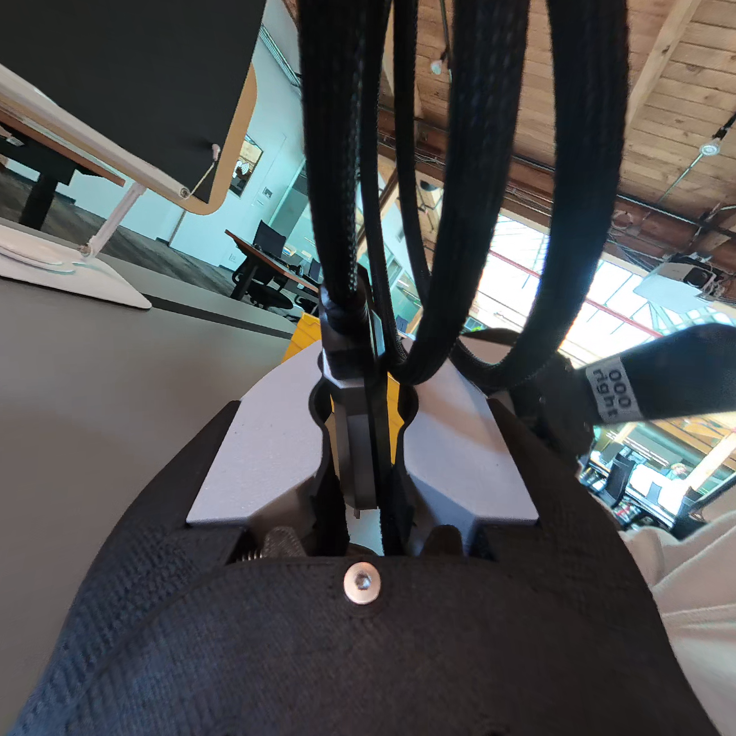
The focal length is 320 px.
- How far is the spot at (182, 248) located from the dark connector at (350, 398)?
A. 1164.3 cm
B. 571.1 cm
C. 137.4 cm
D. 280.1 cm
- B. 571.1 cm
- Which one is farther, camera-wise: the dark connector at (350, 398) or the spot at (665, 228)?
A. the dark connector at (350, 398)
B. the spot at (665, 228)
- B. the spot at (665, 228)
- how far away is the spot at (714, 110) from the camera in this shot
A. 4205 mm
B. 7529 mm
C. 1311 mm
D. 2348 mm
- D. 2348 mm
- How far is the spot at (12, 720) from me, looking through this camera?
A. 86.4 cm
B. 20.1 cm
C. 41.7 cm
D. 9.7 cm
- D. 9.7 cm
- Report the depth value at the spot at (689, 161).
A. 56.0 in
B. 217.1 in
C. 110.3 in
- C. 110.3 in
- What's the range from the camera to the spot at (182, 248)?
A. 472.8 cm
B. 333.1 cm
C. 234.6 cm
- A. 472.8 cm
